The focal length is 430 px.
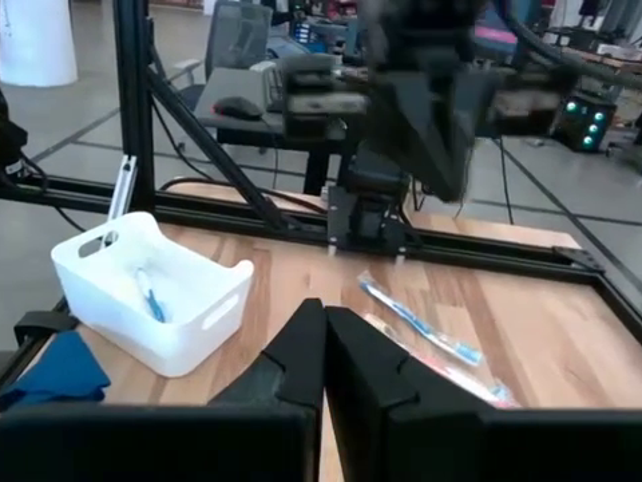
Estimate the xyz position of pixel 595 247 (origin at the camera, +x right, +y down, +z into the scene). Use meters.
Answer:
(1.673, 0.037, 2.802)

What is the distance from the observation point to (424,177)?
255 mm

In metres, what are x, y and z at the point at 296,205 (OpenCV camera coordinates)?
(-0.047, -0.064, 0.791)

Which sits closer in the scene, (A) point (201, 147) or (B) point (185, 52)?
(A) point (201, 147)

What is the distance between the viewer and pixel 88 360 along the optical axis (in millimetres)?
394

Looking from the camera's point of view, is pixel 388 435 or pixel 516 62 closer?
pixel 388 435

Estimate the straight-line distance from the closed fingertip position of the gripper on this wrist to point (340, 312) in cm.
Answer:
1.3

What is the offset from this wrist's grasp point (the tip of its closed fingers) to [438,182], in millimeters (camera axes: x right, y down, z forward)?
(63, -51, 135)

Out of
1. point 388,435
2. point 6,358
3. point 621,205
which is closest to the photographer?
point 388,435

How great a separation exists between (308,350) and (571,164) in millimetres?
4757

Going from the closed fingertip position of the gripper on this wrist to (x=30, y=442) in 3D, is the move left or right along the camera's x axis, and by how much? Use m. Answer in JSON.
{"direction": "left", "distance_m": 0.024}

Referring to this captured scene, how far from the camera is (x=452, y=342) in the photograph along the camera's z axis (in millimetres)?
553

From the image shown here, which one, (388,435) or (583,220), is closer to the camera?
(388,435)

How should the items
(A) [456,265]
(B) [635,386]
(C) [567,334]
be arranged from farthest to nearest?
1. (A) [456,265]
2. (C) [567,334]
3. (B) [635,386]

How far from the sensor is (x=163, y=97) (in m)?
0.576

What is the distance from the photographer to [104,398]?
39.7 cm

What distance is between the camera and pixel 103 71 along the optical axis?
4.574m

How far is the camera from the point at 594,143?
4.394 meters

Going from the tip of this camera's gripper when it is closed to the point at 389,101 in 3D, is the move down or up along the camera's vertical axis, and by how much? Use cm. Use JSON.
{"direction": "up", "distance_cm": 10.2}

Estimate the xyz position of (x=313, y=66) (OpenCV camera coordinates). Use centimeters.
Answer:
(-0.5, -10.5, 26.3)

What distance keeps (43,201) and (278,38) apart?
107.18 inches

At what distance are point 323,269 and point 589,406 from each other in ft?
1.156

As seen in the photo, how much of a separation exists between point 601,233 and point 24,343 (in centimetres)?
330.7

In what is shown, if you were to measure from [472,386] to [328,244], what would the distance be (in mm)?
297

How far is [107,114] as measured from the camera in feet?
11.292

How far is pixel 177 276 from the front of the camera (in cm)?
55.3

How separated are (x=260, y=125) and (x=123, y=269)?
0.549m
